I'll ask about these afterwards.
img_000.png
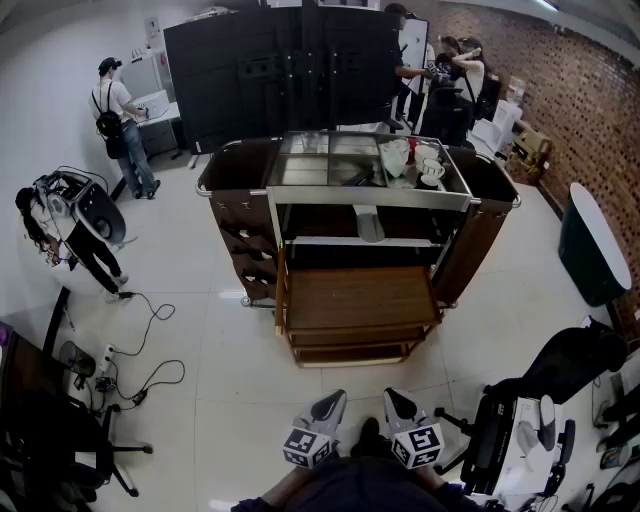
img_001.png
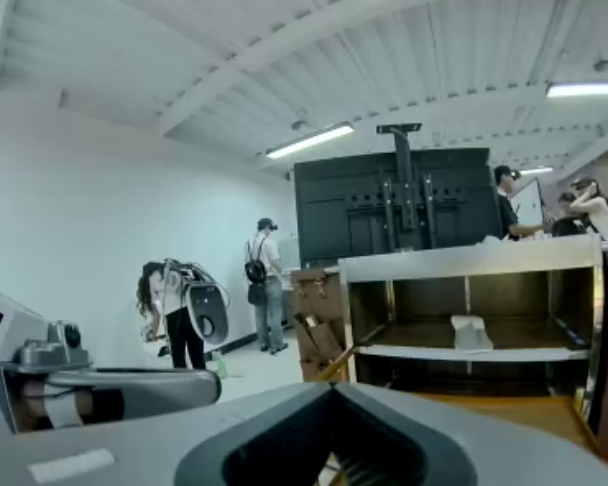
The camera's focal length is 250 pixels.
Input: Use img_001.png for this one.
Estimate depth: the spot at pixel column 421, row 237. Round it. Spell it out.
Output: One hundred twenty-four centimetres.
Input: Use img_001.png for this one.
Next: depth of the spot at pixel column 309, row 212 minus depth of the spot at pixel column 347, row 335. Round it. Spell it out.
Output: Sixty-three centimetres.
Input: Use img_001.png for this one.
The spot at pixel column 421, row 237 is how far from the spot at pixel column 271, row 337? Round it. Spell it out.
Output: Two hundred thirty-four centimetres.
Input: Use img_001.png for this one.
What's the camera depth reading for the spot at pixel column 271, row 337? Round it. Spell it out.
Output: Two hundred ninety-six centimetres.
